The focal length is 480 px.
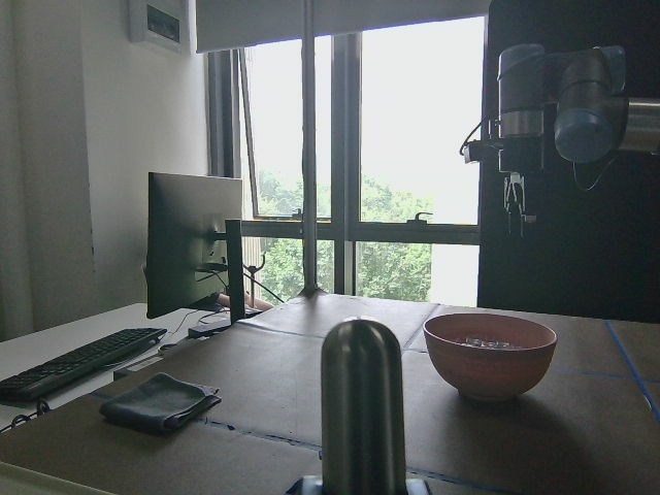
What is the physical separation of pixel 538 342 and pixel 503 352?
0.483 feet

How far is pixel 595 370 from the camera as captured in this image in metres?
0.832

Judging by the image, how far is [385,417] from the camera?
12.0 centimetres

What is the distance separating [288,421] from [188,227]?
667mm

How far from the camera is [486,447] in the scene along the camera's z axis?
58.6 centimetres

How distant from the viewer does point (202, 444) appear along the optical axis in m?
0.592

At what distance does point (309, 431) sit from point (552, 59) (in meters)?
0.683

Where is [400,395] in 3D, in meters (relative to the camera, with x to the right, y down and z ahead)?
(0.018, 0.038, 0.127)

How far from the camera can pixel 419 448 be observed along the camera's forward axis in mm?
584

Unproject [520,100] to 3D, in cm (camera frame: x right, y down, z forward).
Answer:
(31.4, -24.8, 79.3)

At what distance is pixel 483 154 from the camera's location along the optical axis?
84.8 centimetres

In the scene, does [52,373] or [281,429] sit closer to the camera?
[281,429]

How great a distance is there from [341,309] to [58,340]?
79.3 centimetres

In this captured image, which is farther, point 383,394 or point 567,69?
point 567,69

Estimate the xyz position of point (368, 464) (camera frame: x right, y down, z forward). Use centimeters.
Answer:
(0.9, 5.2, 11.6)

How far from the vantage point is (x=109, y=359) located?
113.4cm

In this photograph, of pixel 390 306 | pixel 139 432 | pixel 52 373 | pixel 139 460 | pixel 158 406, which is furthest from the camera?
pixel 390 306

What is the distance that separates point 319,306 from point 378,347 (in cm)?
117.4

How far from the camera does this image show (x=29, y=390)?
938mm

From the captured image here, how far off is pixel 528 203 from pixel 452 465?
477 mm

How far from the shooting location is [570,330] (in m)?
1.078

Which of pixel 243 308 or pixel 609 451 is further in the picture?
pixel 243 308

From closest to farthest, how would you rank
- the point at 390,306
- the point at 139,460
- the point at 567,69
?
1. the point at 139,460
2. the point at 567,69
3. the point at 390,306
